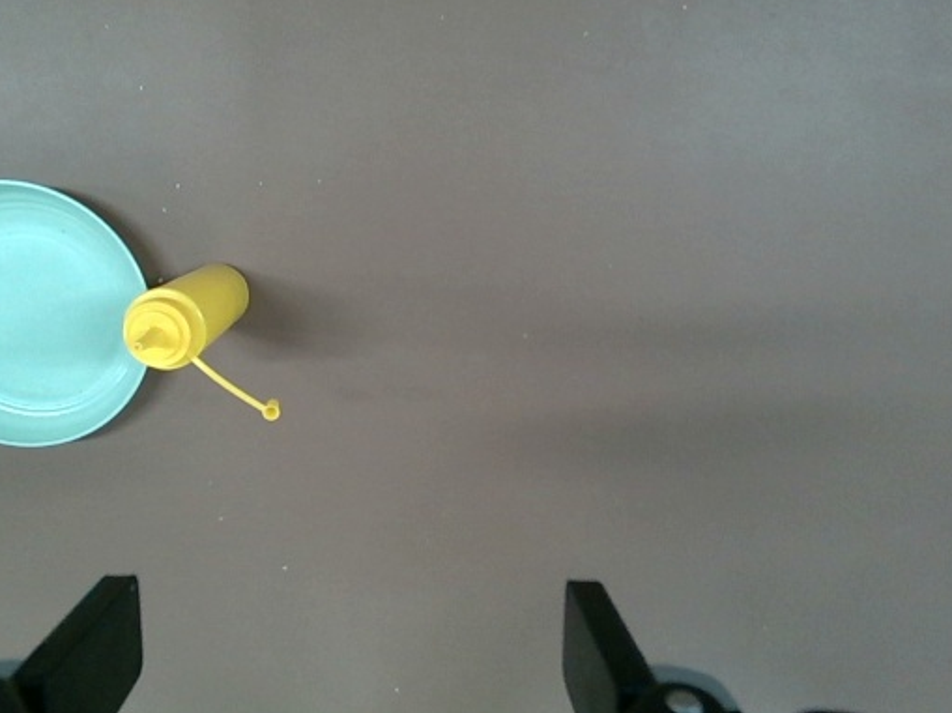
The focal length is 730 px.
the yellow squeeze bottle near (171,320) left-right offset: 11.7 centimetres left
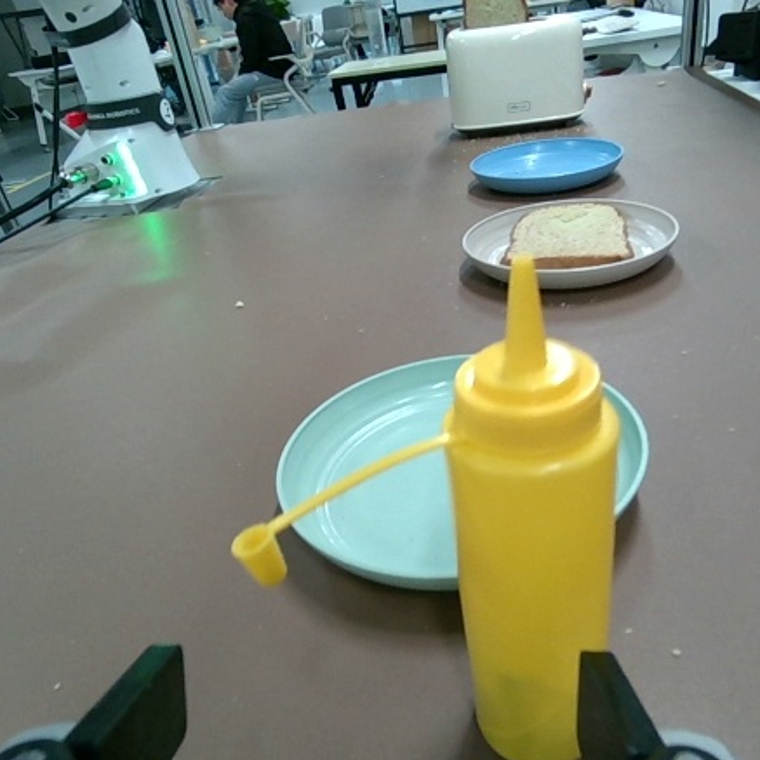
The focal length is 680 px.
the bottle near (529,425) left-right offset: 3.4 centimetres right
